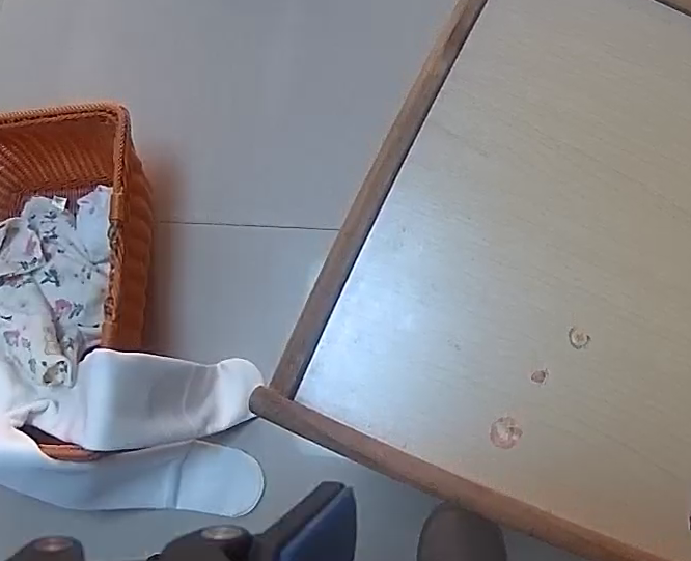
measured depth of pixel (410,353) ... 0.459 meters
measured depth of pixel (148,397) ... 0.807 meters
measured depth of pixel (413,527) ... 0.867 meters
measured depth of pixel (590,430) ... 0.435 meters
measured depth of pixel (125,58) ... 1.043 meters
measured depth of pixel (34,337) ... 0.879 meters
